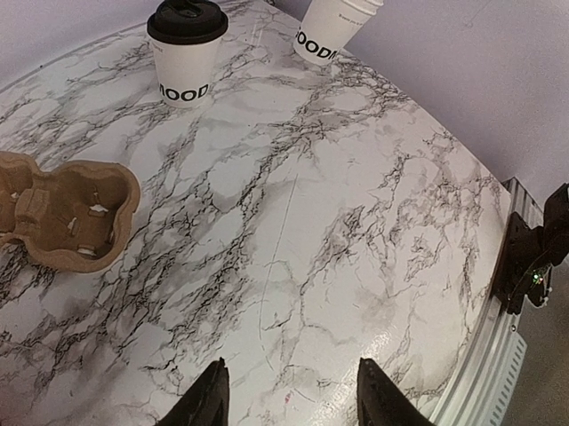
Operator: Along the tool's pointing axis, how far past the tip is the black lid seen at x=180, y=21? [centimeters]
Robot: ~24.0 centimeters
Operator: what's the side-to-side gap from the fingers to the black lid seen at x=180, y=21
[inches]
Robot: left 4.4 inches
